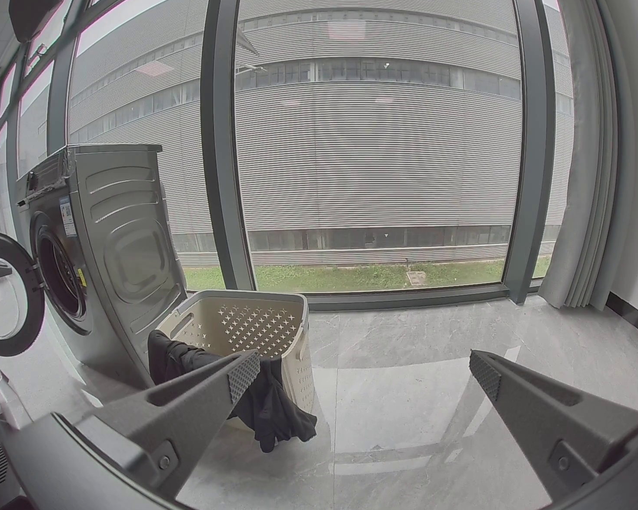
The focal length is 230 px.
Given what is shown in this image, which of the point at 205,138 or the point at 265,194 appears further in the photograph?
the point at 265,194

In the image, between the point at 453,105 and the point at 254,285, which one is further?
the point at 254,285

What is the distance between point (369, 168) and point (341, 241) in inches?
14.35

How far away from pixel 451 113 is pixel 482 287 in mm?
942

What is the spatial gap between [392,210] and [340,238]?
278 mm

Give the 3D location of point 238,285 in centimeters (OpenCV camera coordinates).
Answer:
(-38.2, 14.4, 107.2)

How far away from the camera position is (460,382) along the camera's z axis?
630 mm

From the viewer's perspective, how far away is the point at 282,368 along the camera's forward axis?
43.3 cm

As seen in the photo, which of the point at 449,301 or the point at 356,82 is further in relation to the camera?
the point at 449,301

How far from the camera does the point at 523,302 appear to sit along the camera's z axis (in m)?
0.922

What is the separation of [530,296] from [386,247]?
0.939 meters

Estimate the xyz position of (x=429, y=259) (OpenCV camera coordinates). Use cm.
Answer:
(56.1, 3.0, 106.4)

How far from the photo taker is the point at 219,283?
1.237 m

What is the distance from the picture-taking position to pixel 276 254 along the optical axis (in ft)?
3.747

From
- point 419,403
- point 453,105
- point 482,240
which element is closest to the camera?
point 419,403

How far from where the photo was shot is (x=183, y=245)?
1.181m

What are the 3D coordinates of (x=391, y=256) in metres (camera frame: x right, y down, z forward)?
(0.357, 0.009, 1.080)

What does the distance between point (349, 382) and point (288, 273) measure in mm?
621

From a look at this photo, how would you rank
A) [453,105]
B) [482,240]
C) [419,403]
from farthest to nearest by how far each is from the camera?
[482,240] > [453,105] > [419,403]

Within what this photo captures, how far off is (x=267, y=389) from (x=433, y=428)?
495 mm

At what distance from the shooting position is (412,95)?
782 millimetres

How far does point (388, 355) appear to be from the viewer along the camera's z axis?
2.684 feet

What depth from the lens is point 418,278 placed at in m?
1.109
